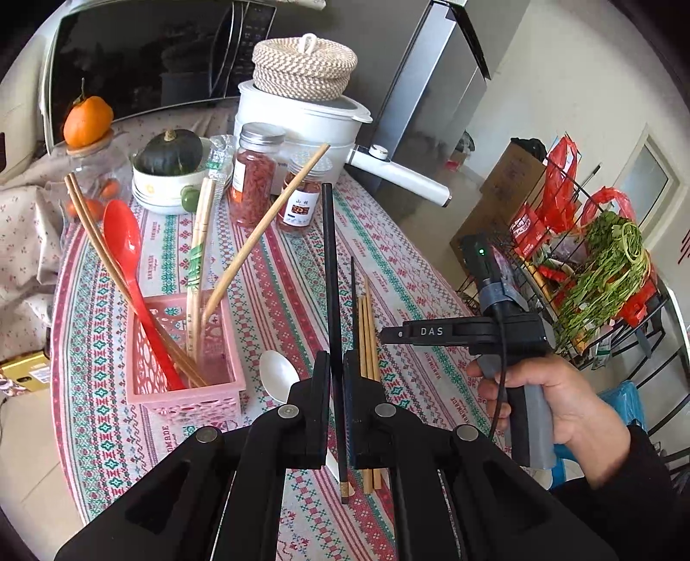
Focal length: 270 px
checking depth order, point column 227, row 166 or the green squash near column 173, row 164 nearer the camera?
Point column 227, row 166.
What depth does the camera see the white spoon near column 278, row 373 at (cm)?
24.8 centimetres.
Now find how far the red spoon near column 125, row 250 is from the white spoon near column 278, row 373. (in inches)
7.0 inches.
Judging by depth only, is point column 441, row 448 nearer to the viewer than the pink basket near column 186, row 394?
Yes.
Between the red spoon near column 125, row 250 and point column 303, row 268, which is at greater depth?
Point column 303, row 268.
